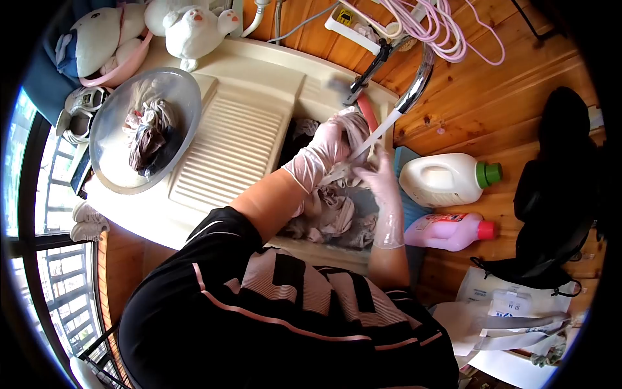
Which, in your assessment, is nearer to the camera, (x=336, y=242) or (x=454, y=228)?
(x=454, y=228)

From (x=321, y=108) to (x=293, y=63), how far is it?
17.0cm

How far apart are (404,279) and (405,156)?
13.90 inches

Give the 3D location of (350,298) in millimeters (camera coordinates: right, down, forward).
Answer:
(52, 128, 208)

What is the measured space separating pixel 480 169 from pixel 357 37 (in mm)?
379

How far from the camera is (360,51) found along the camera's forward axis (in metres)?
0.442

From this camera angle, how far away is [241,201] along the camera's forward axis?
0.301 m

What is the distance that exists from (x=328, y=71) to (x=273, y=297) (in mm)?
594

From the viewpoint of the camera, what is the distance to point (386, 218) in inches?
15.15

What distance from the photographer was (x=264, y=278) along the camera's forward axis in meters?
0.184

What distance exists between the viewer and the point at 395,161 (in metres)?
0.523

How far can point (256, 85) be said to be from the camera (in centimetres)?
50.5

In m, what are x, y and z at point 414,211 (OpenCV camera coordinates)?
(0.306, 0.060, 0.508)

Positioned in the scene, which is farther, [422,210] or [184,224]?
[422,210]

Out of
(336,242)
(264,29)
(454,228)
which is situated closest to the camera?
(454,228)

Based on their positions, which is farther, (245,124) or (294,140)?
(294,140)

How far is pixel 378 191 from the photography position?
15.22 inches

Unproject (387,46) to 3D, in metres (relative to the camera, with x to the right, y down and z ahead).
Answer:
(0.162, -0.291, 0.301)

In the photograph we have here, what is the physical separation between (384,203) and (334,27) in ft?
1.257

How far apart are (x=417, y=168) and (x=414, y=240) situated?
0.589 feet

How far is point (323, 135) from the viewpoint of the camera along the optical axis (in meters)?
0.367

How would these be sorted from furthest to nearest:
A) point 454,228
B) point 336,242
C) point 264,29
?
point 336,242
point 264,29
point 454,228

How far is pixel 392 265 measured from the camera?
0.336 metres
